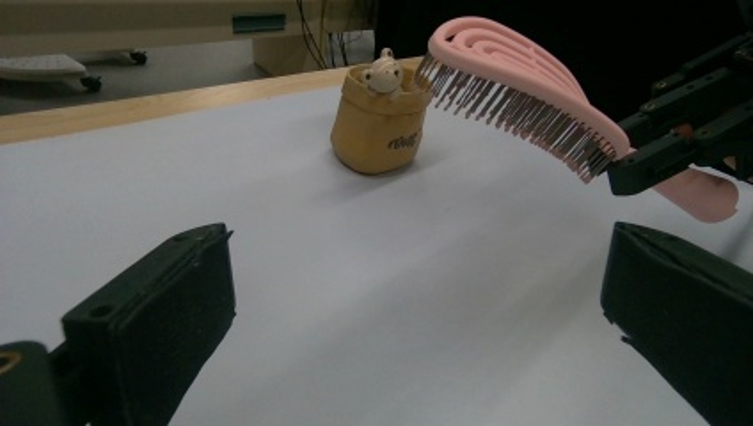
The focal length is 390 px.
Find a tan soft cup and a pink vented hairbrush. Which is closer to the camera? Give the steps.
Tan soft cup: at (377, 132), depth ≈ 32.2 cm
Pink vented hairbrush: at (494, 78), depth ≈ 17.1 cm
Compare the depths: 17.1 < 32.2
Answer: pink vented hairbrush
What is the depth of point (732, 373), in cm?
6.1
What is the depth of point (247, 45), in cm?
225.7
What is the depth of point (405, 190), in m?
0.342
